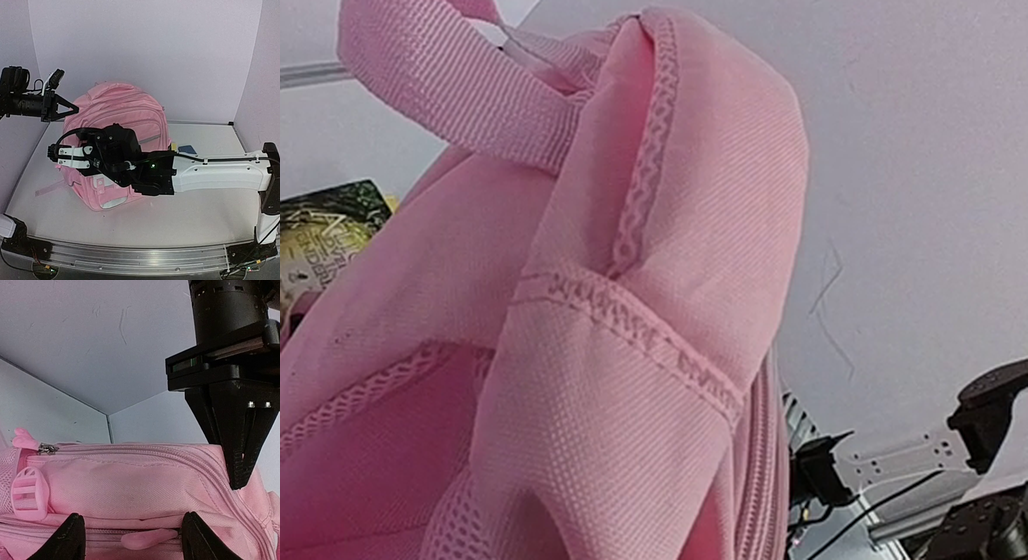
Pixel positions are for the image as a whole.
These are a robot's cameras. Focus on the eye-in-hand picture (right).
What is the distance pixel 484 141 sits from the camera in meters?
0.133

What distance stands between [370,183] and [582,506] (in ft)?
1.852

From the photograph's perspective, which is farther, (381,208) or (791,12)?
(791,12)

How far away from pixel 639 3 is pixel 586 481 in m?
0.880

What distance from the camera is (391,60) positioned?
0.378 feet

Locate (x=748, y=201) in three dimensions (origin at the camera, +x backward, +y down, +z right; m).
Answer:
(-0.107, -0.014, 0.017)

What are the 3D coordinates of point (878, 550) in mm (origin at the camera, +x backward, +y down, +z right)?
(-912, 469, 402)

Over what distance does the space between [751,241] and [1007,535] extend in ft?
0.861

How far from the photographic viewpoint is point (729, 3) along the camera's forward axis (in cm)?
77.8

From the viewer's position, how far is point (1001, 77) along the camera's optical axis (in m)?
0.645

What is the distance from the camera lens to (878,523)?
0.919 meters

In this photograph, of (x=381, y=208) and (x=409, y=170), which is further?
(x=409, y=170)

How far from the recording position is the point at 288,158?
519 millimetres

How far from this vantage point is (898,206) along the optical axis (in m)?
0.761

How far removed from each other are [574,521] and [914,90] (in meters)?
0.778

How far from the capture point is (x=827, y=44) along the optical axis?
73.6cm

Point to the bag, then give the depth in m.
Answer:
[601, 365], 0.084 m

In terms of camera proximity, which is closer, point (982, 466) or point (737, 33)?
point (982, 466)
